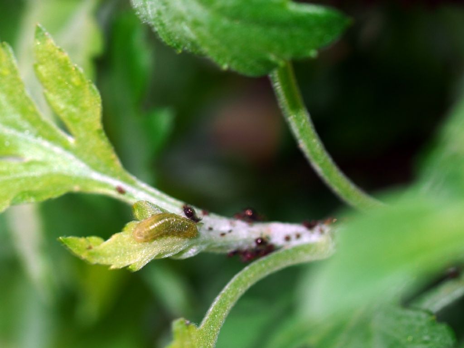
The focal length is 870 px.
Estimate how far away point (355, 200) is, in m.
0.115
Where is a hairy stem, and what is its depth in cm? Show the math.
Pixel: (217, 224)
Edge pixels: (97, 191), (317, 241)
Size in pixels = sqrt((317 - 97)**2 + (241 - 191)**2) = 226 px
Actual size ~ 2.9 cm
Depth = focal length * actual size / size in pixels = 870 * 2.9 / 226 = 11.2 cm
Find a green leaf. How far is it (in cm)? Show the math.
Pixel: (128, 245)
Edge pixels: (70, 249), (196, 238)
Size in pixels = sqrt((196 - 70)**2 + (249 - 238)**2) = 126 px
Actual size ~ 1.5 cm
Depth = focal length * actual size / size in pixels = 870 * 1.5 / 126 = 10.4 cm
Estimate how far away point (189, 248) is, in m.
0.105
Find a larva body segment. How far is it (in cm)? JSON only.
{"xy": [164, 227], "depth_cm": 9.7}
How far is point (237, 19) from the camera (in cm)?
9.5
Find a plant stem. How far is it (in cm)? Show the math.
Pixel: (312, 140)
Edge pixels: (272, 72), (361, 210)
Size in pixels = sqrt((361 - 272)**2 + (210 - 72)**2) = 164 px
Actual size ~ 2.1 cm
Depth = focal length * actual size / size in pixels = 870 * 2.1 / 164 = 11.1 cm
